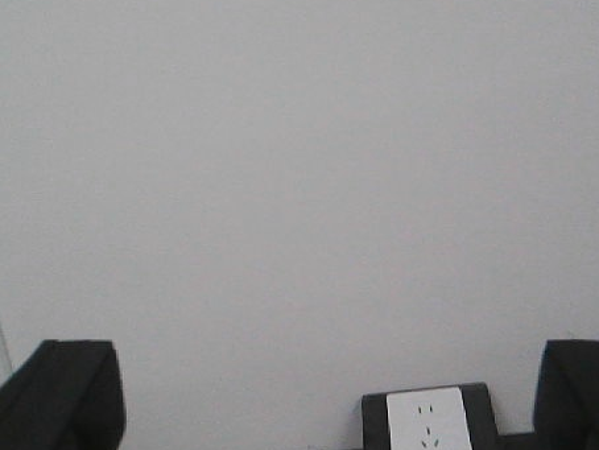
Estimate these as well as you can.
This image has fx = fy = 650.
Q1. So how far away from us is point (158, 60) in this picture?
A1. About 72.7 centimeters

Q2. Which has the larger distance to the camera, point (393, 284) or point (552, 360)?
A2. Point (393, 284)

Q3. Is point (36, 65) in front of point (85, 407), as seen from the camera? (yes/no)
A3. No

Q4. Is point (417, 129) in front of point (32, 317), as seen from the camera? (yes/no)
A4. Yes

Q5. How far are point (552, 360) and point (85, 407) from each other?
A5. About 7.4 centimeters

